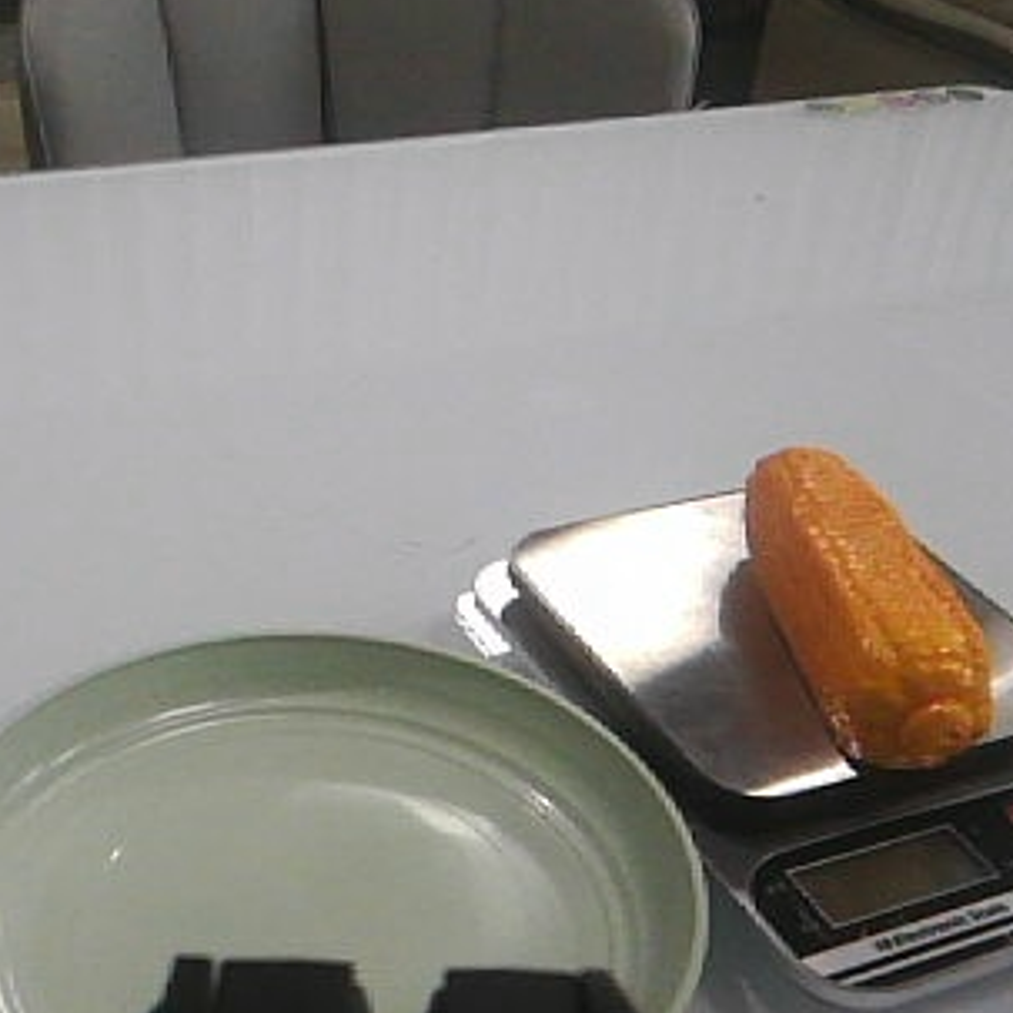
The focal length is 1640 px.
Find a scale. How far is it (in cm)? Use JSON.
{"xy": [897, 884], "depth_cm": 42.6}
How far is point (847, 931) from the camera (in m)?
0.41
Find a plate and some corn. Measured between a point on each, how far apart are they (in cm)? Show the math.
Plate: at (399, 810), depth ~ 46.1 cm
Corn: at (887, 643), depth ~ 42.5 cm
Gap in the image plane ~ 13.4 cm
Depth gap = 46.1 - 42.5 = 3.6 cm
Distance = sqrt(gap in the image plane**2 + depth gap**2) = sqrt(13.4**2 + 3.6**2) = 13.9 cm
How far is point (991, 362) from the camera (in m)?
0.75
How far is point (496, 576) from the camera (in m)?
0.53
